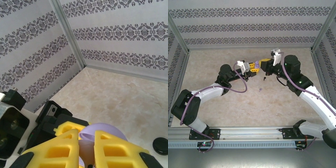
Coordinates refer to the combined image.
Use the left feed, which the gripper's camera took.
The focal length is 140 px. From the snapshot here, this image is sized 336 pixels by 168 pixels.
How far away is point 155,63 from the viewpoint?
1.897ft

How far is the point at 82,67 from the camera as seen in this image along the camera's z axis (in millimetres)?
964

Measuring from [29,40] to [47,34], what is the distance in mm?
105

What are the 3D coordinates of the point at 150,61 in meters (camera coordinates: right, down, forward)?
(0.290, -0.098, 0.588)

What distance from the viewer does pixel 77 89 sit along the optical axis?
75.4 centimetres

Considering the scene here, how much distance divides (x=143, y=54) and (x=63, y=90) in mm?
455

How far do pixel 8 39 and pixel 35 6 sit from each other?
21.0cm

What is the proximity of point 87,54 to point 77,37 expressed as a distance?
0.118 meters

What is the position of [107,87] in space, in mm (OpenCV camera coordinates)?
(113, 16, 677)

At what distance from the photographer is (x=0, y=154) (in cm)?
11.7

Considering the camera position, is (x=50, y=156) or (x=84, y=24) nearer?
(x=50, y=156)

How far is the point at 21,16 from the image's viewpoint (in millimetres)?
652

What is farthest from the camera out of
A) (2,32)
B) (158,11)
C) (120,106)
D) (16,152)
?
(2,32)

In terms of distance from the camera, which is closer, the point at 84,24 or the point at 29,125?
the point at 29,125

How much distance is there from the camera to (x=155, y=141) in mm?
389

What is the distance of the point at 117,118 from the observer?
52.0cm

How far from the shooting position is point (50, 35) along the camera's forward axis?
2.522 feet

